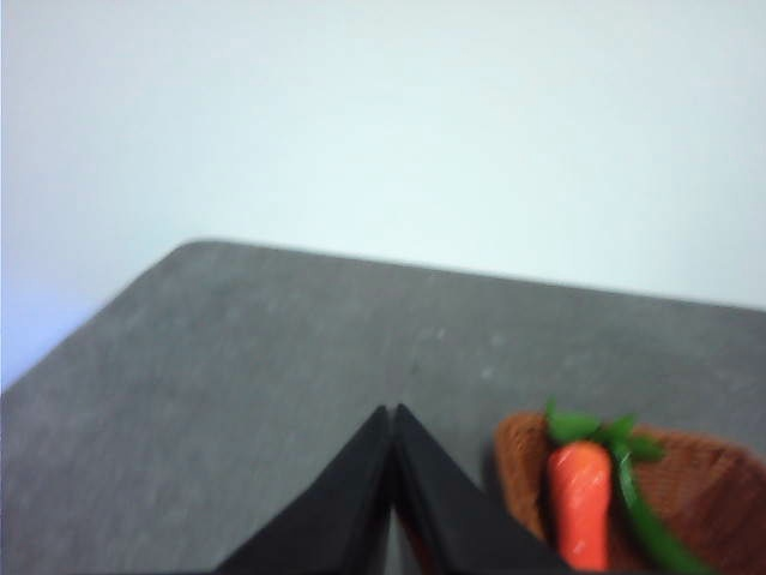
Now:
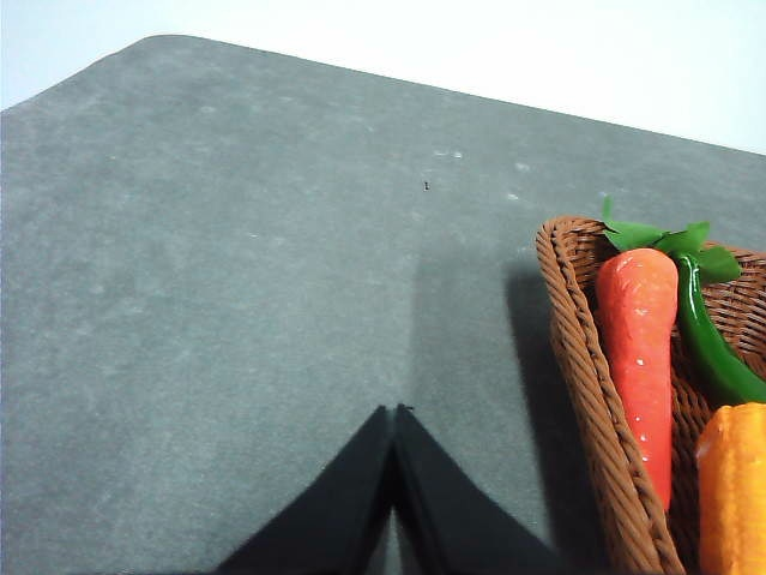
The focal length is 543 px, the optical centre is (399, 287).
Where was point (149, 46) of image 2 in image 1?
[182, 256]
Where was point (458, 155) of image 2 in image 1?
[440, 335]
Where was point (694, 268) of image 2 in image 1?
[625, 454]
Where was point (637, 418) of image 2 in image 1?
out of view
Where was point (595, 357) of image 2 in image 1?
hidden
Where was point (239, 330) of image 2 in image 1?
hidden
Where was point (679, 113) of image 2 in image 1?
[633, 275]
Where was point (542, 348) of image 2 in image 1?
hidden
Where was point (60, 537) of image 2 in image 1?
out of view
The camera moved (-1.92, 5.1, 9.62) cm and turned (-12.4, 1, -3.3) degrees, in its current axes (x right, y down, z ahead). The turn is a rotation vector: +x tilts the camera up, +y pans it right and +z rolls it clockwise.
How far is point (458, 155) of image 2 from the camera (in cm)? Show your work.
In image 1: (440, 335)
Lens distortion: small
With the camera's turn undone = (440, 335) rotated by (12.4, -1, 3.3) degrees = (431, 219)
Parallax in y = 219 - 155 = 64 px
Pixels from centre = 219 - 287 = -68 px
Depth = (focal length * move down - pixels from centre * move ahead) / parallax = (543 * 5.1 - (-68) * 9.62) / 64 = (2769.3 - (-654.16)) / 64 = 3423.46 / 64 = 53.5 cm
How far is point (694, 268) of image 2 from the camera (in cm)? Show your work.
In image 1: (625, 454)
Lens distortion: small
With the camera's turn undone = (625, 454) rotated by (12.4, -1, 3.3) degrees = (598, 343)
Parallax in x = 598 - 694 = -96 px
Pixels from centre = 598 - 399 = 199 px
Depth = (focal length * move right - pixels from centre * move ahead) / parallax = (543 * (-1.92) - 199 * 9.62) / (-96) = (-1042.56 - 1914.38) / (-96) = -2956.94 / (-96) = 30.8 cm
